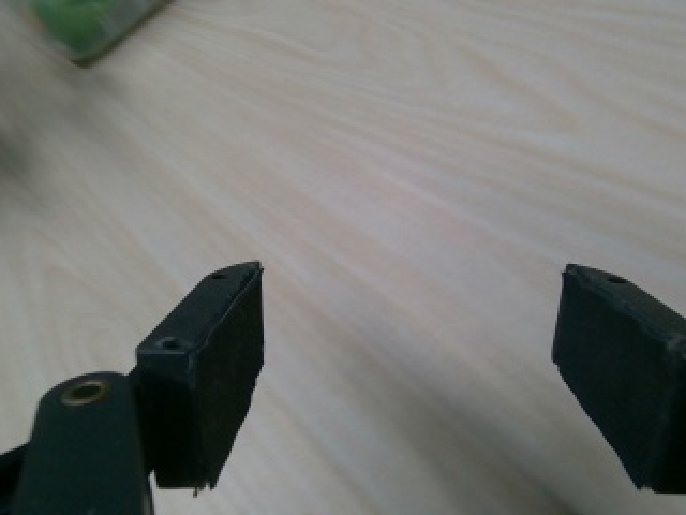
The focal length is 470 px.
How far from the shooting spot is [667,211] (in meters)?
0.130

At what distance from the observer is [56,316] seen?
0.193 m

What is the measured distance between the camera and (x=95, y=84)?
0.287 metres

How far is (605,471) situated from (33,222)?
0.257 meters

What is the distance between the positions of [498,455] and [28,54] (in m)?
0.401

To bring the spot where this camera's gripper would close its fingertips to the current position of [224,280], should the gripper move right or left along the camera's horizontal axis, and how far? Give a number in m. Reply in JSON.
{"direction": "left", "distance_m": 0.037}

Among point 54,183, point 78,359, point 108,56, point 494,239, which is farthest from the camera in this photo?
point 108,56

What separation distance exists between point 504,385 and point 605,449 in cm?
2.7

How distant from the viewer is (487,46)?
190mm

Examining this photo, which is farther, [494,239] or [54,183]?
[54,183]

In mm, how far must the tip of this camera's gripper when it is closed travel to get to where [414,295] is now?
34

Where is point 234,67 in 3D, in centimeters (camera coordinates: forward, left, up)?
(24.6, 5.6, 9.9)

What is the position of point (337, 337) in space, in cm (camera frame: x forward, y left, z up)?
(14.5, 0.1, -2.5)

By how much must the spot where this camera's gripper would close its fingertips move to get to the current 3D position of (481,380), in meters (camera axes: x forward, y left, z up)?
(0.013, -0.024, -0.027)

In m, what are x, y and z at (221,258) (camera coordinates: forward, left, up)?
(0.179, 0.046, 0.000)

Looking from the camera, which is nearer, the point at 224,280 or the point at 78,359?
the point at 224,280

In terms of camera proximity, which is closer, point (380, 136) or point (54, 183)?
point (380, 136)

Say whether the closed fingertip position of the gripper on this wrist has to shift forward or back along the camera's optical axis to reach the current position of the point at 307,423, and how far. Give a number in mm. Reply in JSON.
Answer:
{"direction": "forward", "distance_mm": 23}

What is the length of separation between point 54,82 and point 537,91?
296mm

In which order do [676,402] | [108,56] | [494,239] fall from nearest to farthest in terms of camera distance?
[676,402] < [494,239] < [108,56]

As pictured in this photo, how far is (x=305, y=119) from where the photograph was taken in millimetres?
205

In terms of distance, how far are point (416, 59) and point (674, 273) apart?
0.134m

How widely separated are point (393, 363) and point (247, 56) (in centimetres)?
18.8

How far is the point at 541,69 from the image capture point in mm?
174

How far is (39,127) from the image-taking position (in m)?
0.283

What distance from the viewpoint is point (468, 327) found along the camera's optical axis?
0.133 metres

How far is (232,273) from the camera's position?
0.305ft
